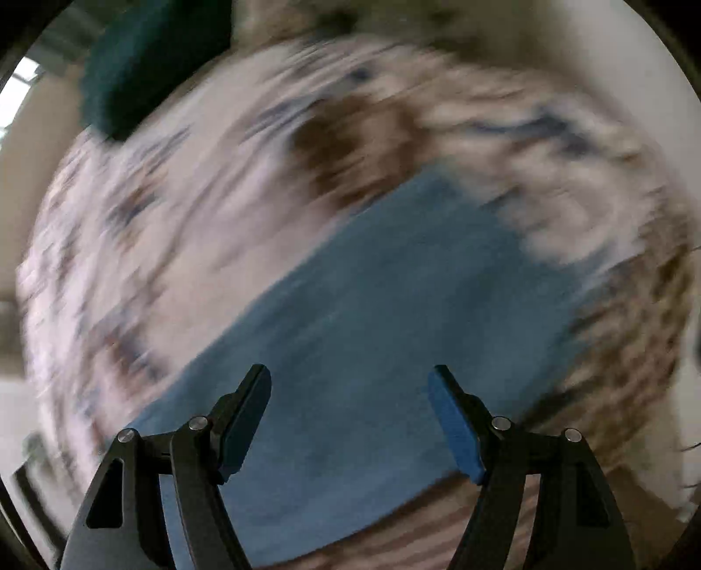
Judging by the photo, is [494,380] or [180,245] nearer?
[494,380]

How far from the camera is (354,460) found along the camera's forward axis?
0.152 meters

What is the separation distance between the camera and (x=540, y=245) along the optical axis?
143mm

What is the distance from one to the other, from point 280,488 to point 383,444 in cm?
9.0

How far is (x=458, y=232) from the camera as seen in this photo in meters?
0.158

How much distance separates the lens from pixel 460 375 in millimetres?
141

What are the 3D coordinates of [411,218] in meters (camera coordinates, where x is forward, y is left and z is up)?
(0.168, -0.041, 0.051)

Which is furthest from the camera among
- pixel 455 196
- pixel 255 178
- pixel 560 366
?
pixel 255 178

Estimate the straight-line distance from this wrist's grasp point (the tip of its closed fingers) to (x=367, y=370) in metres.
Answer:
0.033

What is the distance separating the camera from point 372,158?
18.6 cm

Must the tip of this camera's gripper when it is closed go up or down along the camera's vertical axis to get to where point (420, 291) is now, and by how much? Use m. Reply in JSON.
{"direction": "up", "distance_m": 0.040}

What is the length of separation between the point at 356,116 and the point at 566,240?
0.634 ft

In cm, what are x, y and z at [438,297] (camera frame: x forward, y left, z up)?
(15.5, -5.3, 0.0)

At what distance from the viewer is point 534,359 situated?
0.416 ft

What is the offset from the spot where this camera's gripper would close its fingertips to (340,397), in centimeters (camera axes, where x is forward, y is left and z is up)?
(3.3, 0.6, -2.6)

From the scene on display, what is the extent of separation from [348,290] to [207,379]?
133mm

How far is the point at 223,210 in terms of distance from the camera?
212 millimetres

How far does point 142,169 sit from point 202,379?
0.330 m

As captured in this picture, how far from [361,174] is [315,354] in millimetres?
131

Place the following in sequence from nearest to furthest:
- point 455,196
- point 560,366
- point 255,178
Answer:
point 560,366, point 455,196, point 255,178

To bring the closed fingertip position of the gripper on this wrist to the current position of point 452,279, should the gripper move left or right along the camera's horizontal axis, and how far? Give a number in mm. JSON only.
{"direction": "right", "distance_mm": 61}

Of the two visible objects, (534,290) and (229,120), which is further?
(229,120)

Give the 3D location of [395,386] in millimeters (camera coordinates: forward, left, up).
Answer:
(154, -28, -53)

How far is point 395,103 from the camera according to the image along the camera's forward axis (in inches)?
7.48

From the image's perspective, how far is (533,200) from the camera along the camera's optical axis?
15.0 cm

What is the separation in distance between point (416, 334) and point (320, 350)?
0.061 meters

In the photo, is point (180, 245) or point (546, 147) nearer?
point (546, 147)
